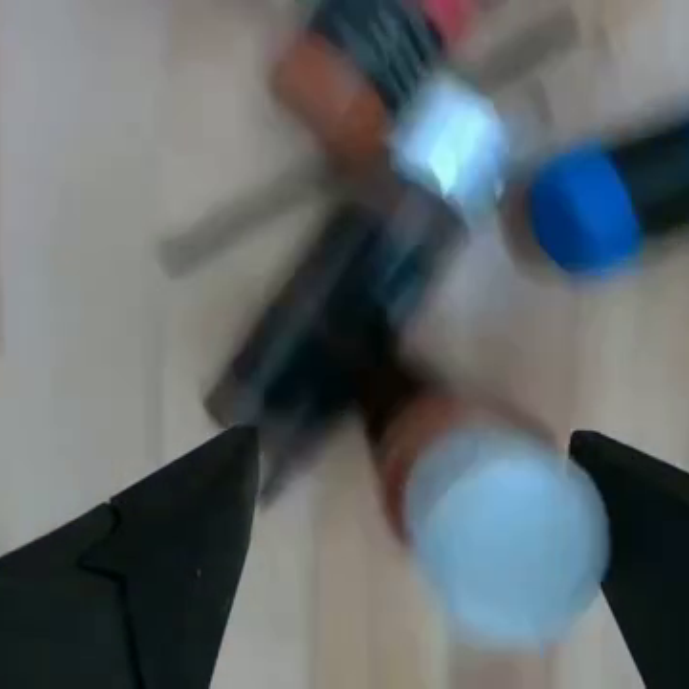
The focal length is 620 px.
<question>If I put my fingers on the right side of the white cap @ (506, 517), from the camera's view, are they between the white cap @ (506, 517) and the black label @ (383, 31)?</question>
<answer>no</answer>
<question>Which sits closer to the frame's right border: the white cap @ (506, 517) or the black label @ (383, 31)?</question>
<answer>the white cap</answer>
